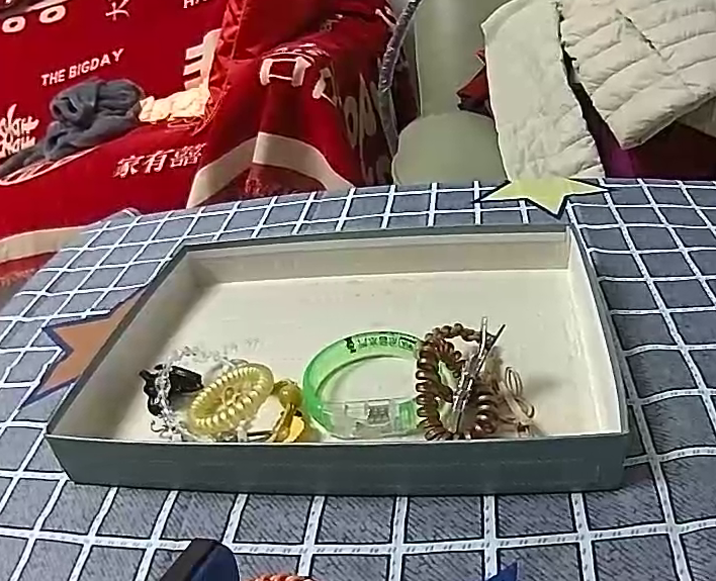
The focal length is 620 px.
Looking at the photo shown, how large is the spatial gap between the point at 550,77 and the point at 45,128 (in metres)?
1.537

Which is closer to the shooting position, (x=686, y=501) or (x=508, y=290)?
(x=686, y=501)

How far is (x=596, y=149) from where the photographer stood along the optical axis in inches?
28.41

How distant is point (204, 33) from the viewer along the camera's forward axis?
161.0 centimetres

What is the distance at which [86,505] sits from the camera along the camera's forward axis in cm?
29.7

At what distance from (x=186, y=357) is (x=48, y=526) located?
0.144 meters

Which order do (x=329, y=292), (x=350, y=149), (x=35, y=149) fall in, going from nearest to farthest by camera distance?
1. (x=329, y=292)
2. (x=350, y=149)
3. (x=35, y=149)

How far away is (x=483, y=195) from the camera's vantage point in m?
0.554

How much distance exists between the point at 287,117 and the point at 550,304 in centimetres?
77.5

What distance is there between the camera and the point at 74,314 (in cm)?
48.2

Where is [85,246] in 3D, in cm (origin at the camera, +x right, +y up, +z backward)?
(-28.7, 5.2, -60.7)

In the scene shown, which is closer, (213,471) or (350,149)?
(213,471)

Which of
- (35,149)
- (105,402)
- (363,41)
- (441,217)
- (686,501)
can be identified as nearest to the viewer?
(686,501)

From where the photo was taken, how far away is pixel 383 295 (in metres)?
0.422

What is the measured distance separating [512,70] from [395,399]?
698mm

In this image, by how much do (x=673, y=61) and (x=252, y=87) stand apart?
0.695 metres

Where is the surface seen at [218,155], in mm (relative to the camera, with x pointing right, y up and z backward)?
(-255, 243, -1085)

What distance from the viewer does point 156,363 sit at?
39.6 centimetres

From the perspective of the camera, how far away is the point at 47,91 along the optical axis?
66.82 inches

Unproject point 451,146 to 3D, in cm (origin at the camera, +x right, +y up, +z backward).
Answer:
(12.8, 20.9, -87.5)

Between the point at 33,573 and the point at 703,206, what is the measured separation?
0.570 metres

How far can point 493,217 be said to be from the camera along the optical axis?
20.21 inches
